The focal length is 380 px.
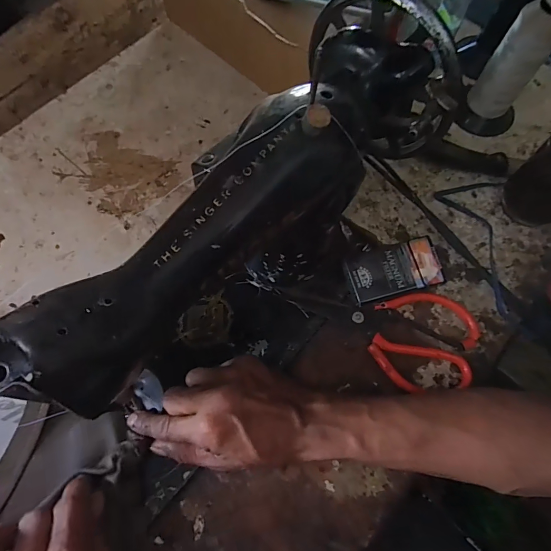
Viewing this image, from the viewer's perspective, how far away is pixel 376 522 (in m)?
0.316

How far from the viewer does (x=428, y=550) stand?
0.419 m

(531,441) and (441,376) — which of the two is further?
(441,376)

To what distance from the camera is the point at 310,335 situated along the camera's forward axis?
0.379m

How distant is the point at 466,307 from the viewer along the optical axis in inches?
15.58

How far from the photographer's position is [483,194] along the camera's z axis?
0.446 m

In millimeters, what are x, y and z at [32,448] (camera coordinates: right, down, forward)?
(-212, 151, 320)

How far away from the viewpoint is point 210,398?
29.4 cm

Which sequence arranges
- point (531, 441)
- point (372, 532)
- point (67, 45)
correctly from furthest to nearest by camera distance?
point (67, 45)
point (372, 532)
point (531, 441)

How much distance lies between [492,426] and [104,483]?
12.11 inches

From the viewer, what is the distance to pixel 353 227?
42.7cm

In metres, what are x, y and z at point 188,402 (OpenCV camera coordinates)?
(-0.071, 0.103, 0.301)

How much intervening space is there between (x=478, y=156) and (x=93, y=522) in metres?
0.517

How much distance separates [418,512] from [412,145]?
1.382 ft

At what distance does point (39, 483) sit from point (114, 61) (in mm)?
486

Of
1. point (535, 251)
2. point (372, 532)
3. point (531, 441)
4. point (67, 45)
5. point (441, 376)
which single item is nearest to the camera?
point (531, 441)

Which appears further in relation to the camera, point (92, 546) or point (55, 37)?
point (55, 37)

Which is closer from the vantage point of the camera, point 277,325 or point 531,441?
point 531,441

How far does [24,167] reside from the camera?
434 millimetres

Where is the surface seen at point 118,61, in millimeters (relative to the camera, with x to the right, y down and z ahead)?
(-202, -274, 494)

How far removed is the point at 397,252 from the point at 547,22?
25.8cm

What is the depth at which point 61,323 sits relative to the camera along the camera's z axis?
0.191 m

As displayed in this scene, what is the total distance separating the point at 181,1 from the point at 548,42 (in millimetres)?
401
